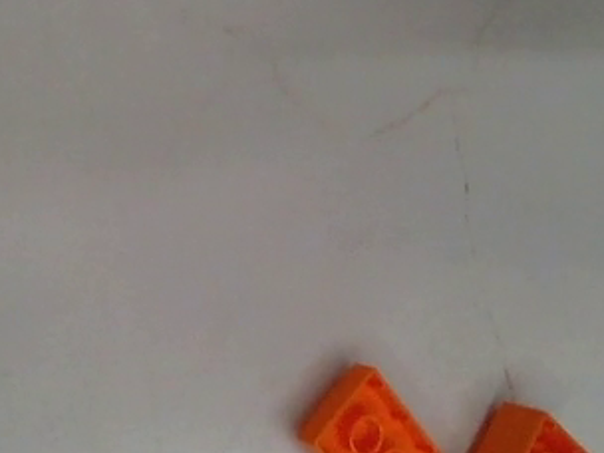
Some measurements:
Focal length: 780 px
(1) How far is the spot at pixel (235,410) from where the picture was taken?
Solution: 9.2 in
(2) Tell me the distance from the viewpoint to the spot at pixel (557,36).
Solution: 12.4 in
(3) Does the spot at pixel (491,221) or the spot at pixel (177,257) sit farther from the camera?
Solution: The spot at pixel (491,221)
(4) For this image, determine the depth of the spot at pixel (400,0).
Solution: 10.6 in
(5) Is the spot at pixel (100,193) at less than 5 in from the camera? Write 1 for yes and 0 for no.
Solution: 0
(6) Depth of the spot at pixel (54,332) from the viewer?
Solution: 8.0 in
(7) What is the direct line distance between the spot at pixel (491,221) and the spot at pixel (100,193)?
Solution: 5.9 in
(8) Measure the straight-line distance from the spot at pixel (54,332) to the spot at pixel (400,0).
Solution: 6.3 in
